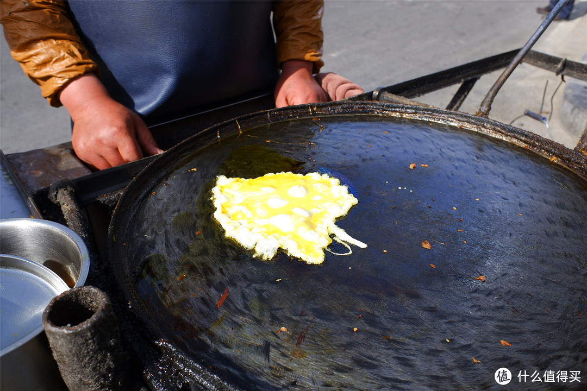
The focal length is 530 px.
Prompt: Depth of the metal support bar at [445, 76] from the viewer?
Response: 94.8 centimeters

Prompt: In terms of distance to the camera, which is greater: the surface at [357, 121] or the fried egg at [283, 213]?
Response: the surface at [357, 121]

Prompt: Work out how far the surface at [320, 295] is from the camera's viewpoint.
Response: 55.0 centimeters

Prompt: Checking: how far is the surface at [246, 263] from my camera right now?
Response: 58.1 centimeters

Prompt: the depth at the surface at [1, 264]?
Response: 54.3 centimeters

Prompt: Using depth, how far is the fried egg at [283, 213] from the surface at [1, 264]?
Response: 30.7 centimeters

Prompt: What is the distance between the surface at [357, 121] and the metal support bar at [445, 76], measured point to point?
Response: 23.7 centimeters

